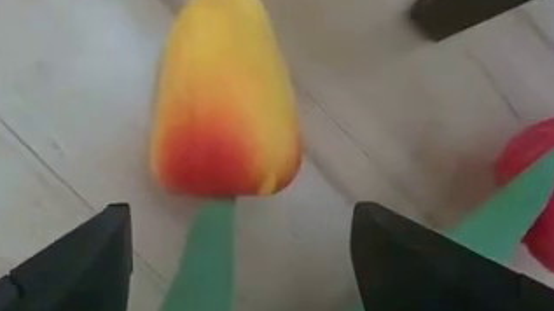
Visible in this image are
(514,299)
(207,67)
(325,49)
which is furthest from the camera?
(325,49)

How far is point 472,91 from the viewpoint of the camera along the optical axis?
0.156 meters

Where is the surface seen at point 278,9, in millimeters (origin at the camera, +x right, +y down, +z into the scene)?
(0, -37, 142)

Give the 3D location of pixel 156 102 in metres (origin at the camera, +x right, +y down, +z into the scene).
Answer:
(-0.029, -0.013, 0.132)

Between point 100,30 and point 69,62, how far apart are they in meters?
0.011

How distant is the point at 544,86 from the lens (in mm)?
162

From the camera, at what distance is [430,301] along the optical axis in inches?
3.27

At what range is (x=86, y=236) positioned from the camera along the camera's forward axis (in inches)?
3.37

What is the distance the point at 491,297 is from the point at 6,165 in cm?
10.0

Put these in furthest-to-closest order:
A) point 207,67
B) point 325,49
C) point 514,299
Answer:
point 325,49 → point 207,67 → point 514,299

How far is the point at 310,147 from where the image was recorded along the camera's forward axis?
0.142 m

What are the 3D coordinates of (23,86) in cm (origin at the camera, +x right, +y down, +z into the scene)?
(-5.8, -1.6, 12.3)

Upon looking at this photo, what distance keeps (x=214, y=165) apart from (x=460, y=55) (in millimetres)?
77

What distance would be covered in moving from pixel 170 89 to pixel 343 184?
0.051 m

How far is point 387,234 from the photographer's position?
95mm

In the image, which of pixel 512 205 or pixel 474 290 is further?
pixel 512 205

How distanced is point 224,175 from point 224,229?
0.017 metres

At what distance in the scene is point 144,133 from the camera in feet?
0.428

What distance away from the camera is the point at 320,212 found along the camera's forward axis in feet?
0.465

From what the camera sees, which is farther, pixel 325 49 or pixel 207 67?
pixel 325 49

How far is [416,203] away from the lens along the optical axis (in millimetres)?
150

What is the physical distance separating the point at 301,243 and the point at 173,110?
0.154 feet

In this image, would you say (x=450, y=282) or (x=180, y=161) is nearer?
(x=450, y=282)
